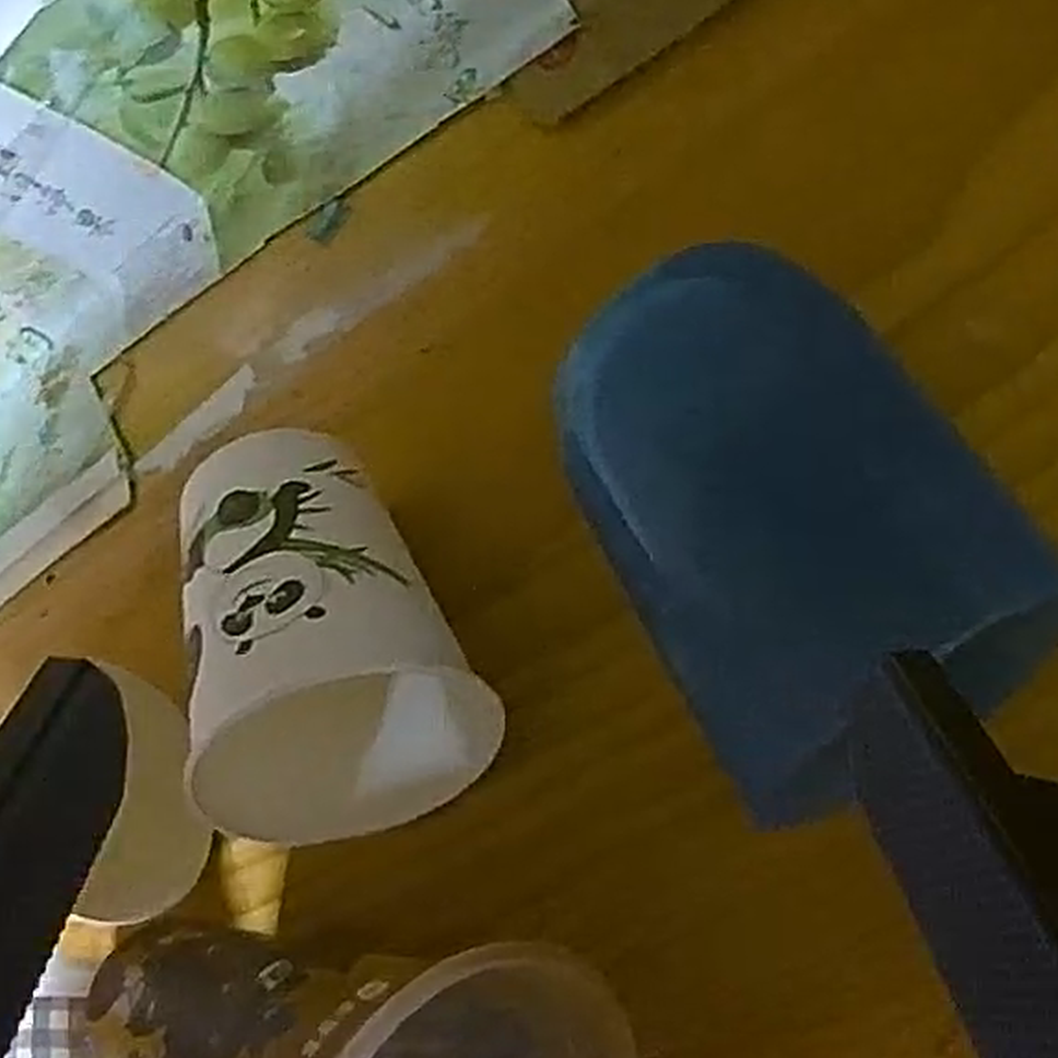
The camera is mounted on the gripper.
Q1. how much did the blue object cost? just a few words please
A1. can't tell from a photo

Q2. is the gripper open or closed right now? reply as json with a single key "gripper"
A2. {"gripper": "open"}

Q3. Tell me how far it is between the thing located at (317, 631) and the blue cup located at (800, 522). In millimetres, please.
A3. 102 mm

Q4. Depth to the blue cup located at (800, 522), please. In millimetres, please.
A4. 180 mm

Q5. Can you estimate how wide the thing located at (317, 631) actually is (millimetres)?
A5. 60 mm

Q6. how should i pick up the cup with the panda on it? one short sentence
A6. grip it gently around the sides so you don't crush it.

